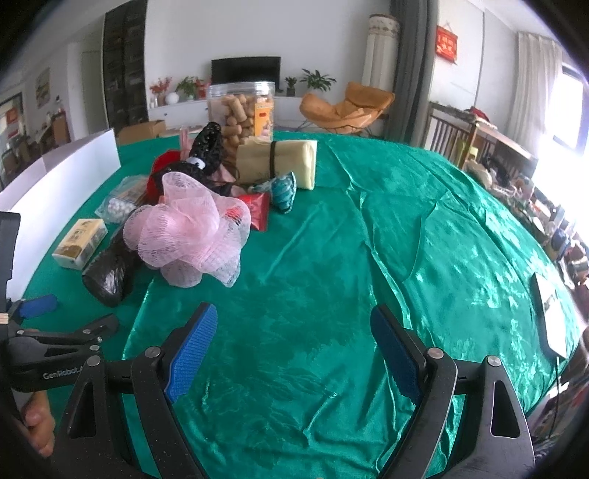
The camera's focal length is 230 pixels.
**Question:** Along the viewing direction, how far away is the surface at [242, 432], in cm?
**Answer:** ~10.7cm

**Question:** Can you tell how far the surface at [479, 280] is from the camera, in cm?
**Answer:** ~21.4cm

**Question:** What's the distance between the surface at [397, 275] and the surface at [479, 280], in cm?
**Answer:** ~13.1cm

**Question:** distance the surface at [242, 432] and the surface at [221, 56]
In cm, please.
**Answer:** ~344.4cm

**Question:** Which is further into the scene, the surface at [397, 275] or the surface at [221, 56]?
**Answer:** the surface at [221, 56]

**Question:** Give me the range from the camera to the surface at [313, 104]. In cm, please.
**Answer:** ~195.1cm

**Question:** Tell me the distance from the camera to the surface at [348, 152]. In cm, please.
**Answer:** ~49.3cm

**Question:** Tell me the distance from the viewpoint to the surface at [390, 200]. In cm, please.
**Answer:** ~33.5cm

